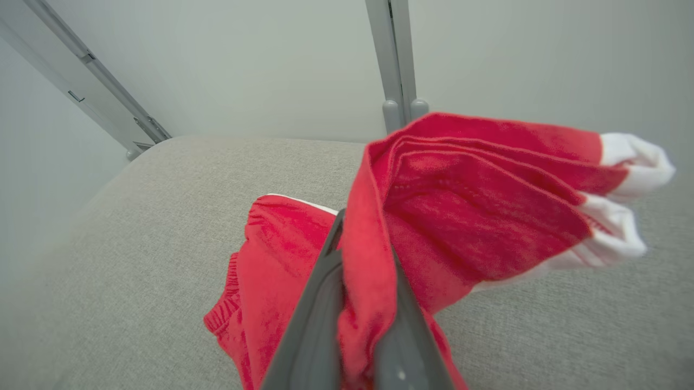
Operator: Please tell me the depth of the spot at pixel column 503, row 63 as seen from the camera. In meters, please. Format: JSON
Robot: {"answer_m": 0.464}
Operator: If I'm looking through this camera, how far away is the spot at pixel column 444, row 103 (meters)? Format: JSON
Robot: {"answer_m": 0.570}
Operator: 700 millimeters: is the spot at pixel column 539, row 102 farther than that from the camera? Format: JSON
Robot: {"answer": false}
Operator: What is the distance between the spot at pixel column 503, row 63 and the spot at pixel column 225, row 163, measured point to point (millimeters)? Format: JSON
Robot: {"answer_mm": 502}
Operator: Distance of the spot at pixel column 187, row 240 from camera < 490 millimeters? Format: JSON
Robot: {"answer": true}
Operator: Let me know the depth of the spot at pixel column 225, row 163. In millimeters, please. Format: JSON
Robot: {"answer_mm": 411}
